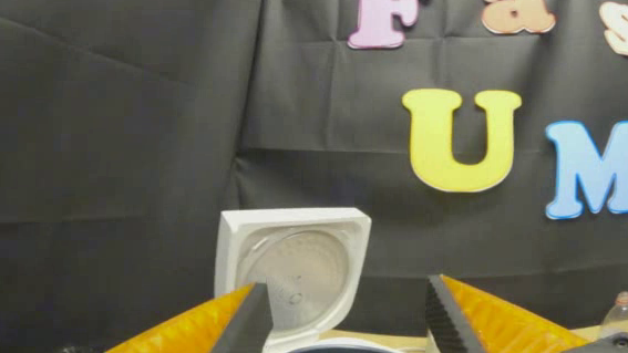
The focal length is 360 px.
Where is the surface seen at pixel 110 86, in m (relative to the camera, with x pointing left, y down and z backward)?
(0.478, -0.216, -0.697)

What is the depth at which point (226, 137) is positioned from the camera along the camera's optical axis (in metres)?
1.157

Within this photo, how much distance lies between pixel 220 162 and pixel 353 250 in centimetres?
69.3

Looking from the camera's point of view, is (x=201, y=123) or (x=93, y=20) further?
(x=201, y=123)

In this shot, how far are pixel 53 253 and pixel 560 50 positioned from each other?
1479 millimetres

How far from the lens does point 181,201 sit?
38.02 inches

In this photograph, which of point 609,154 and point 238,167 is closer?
point 609,154

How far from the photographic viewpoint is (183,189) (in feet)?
3.201

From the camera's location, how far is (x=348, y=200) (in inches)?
40.50

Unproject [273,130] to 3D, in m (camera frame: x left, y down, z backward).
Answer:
(0.134, -0.168, -1.124)

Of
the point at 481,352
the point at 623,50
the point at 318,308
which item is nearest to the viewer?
the point at 481,352

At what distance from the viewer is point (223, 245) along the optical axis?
0.443 meters

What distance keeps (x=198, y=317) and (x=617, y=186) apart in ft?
3.692

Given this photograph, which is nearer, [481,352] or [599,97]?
[481,352]

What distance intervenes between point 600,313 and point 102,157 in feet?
4.689

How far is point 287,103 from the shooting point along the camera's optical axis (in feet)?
3.693

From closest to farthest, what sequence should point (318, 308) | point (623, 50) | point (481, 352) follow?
point (481, 352) → point (318, 308) → point (623, 50)

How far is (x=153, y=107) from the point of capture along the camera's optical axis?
84.4cm

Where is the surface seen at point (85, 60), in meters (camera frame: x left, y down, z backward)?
(0.503, -0.261, -0.611)

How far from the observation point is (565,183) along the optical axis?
823 mm

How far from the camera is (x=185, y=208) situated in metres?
0.987

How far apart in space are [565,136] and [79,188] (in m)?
1.253

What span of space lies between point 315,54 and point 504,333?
45.68 inches
